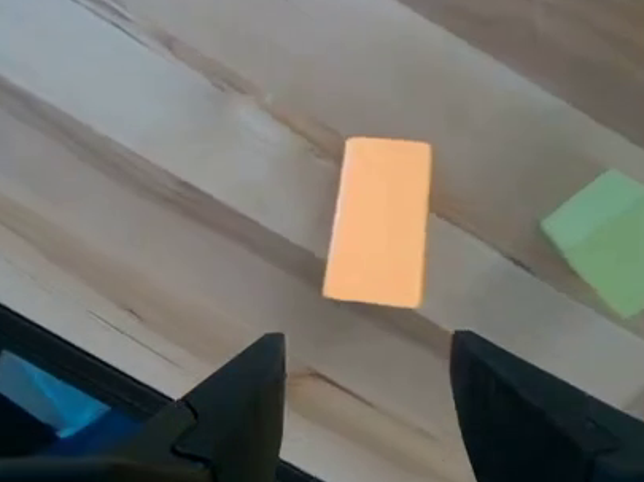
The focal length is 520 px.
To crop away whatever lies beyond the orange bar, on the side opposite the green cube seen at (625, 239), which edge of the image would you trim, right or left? left
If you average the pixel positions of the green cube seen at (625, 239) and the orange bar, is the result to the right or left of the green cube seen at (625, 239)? left
